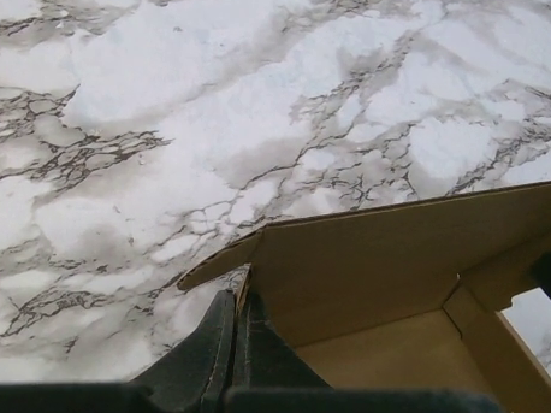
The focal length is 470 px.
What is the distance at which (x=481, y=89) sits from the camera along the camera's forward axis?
331mm

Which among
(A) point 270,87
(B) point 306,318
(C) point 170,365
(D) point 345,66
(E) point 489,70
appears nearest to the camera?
(C) point 170,365

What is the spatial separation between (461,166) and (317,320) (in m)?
0.156

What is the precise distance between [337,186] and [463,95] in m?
0.126

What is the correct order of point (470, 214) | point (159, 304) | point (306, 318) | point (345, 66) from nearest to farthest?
point (470, 214) < point (306, 318) < point (159, 304) < point (345, 66)

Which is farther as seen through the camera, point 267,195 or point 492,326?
point 267,195

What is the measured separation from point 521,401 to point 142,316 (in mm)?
173

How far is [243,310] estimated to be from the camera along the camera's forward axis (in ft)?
0.414

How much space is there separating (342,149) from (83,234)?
14.8 centimetres

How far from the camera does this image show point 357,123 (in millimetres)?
289

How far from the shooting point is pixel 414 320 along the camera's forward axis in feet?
0.757

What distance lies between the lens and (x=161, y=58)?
0.907 ft

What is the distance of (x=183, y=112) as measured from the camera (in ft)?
0.860

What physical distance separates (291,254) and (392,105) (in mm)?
199

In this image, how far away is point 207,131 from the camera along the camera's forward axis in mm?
260

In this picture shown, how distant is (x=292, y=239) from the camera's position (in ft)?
0.410

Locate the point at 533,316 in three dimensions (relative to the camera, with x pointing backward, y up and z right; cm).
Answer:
(-25.5, -6.0, 14.1)

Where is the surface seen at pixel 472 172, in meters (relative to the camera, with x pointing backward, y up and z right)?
(-0.293, 0.020, 0.120)

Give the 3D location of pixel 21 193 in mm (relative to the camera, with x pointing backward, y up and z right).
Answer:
(-219, 6, -120)

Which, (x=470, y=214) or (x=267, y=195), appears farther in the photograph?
(x=267, y=195)

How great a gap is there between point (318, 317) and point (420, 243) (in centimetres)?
5.7

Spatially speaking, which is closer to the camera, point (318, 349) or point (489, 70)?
point (318, 349)

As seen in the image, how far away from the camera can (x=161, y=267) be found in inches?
8.58
